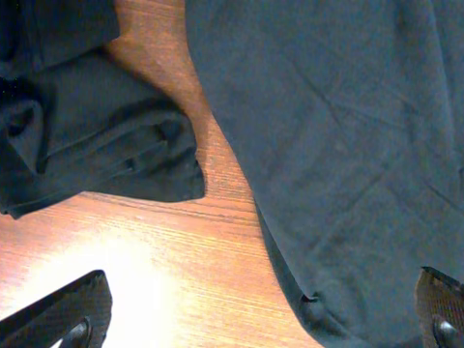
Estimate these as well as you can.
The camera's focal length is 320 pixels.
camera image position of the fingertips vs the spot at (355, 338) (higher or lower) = Higher
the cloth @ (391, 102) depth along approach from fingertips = 17.7 centimeters
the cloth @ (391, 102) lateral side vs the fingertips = Right
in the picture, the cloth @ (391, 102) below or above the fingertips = Above
